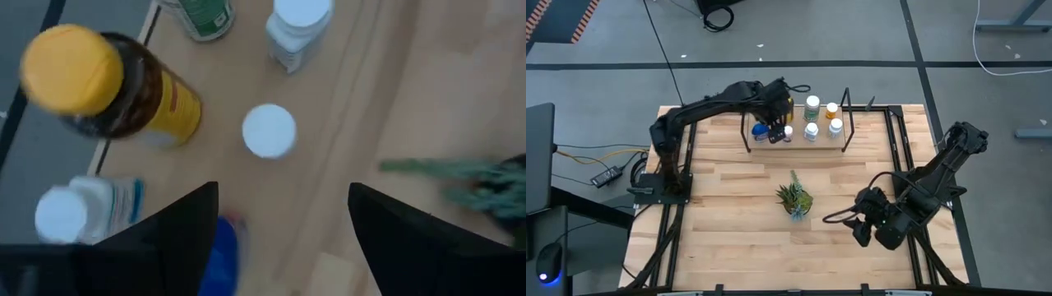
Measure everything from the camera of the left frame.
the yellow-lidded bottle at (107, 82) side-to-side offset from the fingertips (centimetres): left by 9.1
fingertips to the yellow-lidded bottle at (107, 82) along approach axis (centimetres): 4.3
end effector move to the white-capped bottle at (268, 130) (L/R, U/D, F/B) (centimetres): left by 0.7, up by 0.5, forward by 8.3
